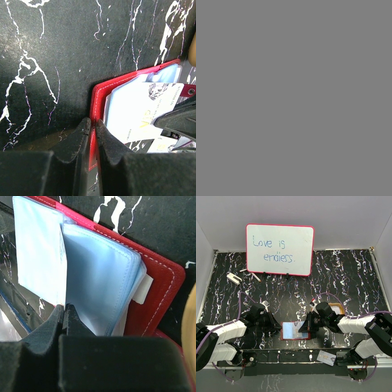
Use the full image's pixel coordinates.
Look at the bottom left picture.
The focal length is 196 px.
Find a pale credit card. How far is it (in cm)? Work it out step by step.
Location: (39, 261)
Endpoints: (39, 203), (45, 300)
Apparent span = sqrt((45 - 39)^2 + (300 - 203)^2) = 97 px
Actual span ≈ 8.8 cm
Depth = focal length * actual span / apparent span = 196 * 8.8 / 97 = 17.8 cm
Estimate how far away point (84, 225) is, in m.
0.13
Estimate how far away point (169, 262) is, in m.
0.09
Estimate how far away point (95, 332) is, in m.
0.14
